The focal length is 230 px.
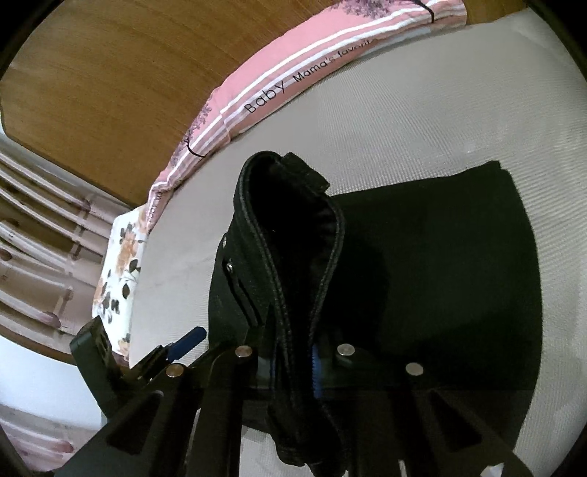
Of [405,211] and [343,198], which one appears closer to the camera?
[405,211]

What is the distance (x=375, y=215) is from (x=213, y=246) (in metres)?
0.266

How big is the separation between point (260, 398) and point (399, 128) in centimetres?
25.5

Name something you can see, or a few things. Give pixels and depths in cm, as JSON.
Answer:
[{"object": "pants", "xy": [422, 294], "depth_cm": 13.3}]

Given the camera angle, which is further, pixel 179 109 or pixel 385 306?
pixel 179 109

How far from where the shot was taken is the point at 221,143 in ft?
1.541

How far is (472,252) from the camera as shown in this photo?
4.67 inches

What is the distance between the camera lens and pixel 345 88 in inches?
10.86

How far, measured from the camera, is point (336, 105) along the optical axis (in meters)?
0.276

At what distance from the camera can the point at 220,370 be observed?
0.065m

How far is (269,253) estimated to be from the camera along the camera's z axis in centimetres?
9.3

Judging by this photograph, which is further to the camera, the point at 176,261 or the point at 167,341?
the point at 176,261

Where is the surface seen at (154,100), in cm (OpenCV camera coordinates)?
(-42.9, -46.9, 49.7)

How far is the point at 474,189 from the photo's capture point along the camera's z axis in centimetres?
12.3

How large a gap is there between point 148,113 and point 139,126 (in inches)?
3.13

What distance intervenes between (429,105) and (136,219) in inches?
38.47

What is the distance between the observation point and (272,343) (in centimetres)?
8.1

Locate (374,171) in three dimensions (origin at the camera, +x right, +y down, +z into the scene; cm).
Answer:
(8.1, -7.6, 20.2)
